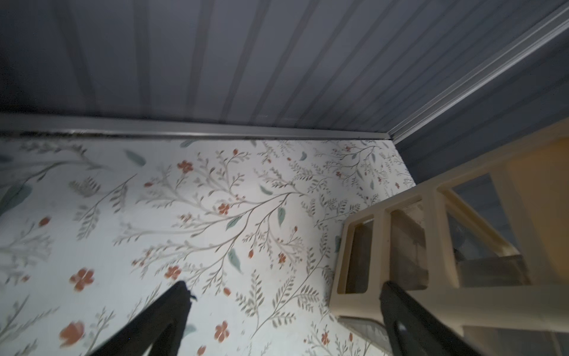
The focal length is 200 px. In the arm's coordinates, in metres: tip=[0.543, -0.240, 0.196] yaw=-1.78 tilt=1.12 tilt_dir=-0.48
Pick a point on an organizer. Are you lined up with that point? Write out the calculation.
Organizer: at (381, 246)
Spot straight below the gripper: (207, 305)
Offset right in the picture ≈ 0.192 m
Offset up in the picture ≈ 0.063 m
Picture right, in the arm's axes = (cos(yaw), sin(yaw)) = (cos(-1.78), sin(-1.78)) = (-0.208, -0.978)
Picture up, in the arm's axes = (-sin(yaw), cos(yaw)) = (0.978, -0.208)
Move = offset right * picture right + offset up * picture up = 0.192 * (-0.208, -0.978) + 0.063 * (0.978, -0.208) = (0.022, -0.201) m
Goal = tip + move = (0.543, -0.240) + (0.022, -0.201) = (0.565, -0.441) m
Length of the move = sqrt(0.022^2 + (-0.201)^2) = 0.202 m
Lined up (within 0.02 m)? 0.202 >= 0.02, so no
